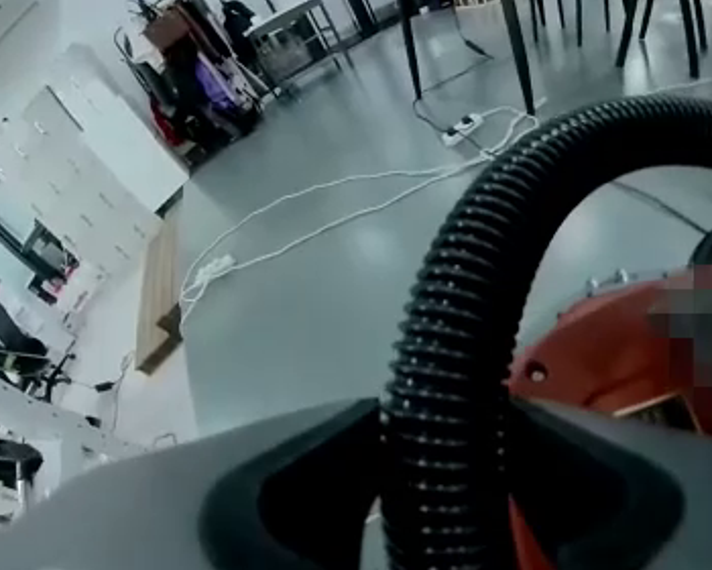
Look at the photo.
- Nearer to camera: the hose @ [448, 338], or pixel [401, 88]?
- The hose @ [448, 338]
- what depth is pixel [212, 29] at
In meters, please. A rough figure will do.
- 2.35 meters
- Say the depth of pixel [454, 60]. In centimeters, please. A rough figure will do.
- 157 centimeters
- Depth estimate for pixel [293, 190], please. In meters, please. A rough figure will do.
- 1.44 meters
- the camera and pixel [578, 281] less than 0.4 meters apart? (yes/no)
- No
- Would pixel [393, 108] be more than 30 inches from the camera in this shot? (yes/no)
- Yes
